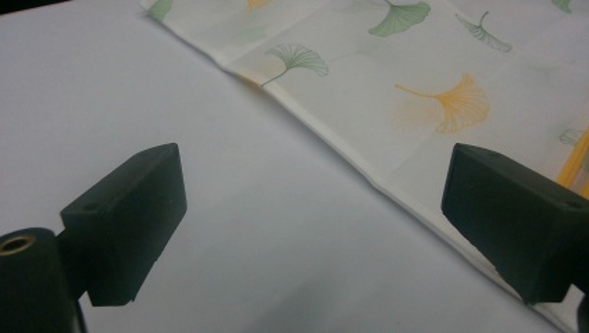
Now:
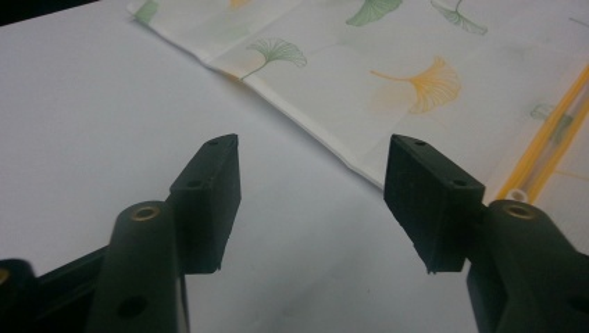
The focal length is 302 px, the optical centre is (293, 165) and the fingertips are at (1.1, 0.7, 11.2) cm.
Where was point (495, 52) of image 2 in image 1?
[521, 71]
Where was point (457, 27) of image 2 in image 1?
[482, 42]
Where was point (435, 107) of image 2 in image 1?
[464, 127]
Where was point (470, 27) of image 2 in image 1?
[494, 43]
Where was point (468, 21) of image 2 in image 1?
[493, 37]
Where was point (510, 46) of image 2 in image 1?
[536, 65]
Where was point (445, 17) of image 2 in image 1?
[470, 32]
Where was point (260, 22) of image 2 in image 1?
[279, 26]
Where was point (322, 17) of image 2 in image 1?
[344, 24]
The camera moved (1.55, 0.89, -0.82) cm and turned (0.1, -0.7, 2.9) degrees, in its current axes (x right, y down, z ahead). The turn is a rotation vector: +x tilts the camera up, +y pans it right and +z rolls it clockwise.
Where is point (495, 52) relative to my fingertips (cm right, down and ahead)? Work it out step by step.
Match in image 1: (521, 71)
Lens distortion: small
Corrected for the turn = (521, 71) rotated by (-0.1, 0.7, -2.9) degrees = (522, 59)
Disparity in x = 522 - 495 = 27 px
Pixels from centre = 522 - 293 = 229 px
Depth = (focal length × move right - pixels from centre × move ahead) / disparity = (302 × 1.55 - 229 × (-0.82)) / 27 = (468.1 - (-187.78)) / 27 = 655.88 / 27 = 24.3 cm
Right of the camera ≈ 16.5 cm
Down from the camera ≈ -9.3 cm
Offset = (right, down, depth) - fingertips = (16.5, -9.3, 24.3) - (1.1, 0.7, 11.2) = (15.4, -10.0, 13.1) cm
Between the fingers? no
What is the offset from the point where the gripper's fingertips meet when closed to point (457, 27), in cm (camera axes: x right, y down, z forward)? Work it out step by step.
Match in image 1: (482, 42)
Lens distortion: small
Corrected for the turn = (482, 42) rotated by (-0.1, 0.7, -2.9) degrees = (481, 32)
Disparity in x = 481 - 457 = 24 px
Pixels from centre = 481 - 293 = 188 px
Depth = (focal length × move right - pixels from centre × move ahead) / disparity = (302 × 1.55 - 188 × (-0.82)) / 24 = (468.1 - (-154.16)) / 24 = 622.26 / 24 = 25.9 cm
Right of the camera ≈ 14.3 cm
Down from the camera ≈ -12.1 cm
Offset = (right, down, depth) - fingertips = (14.3, -12.1, 25.9) - (1.1, 0.7, 11.2) = (13.2, -12.8, 14.7) cm
Between the fingers? no
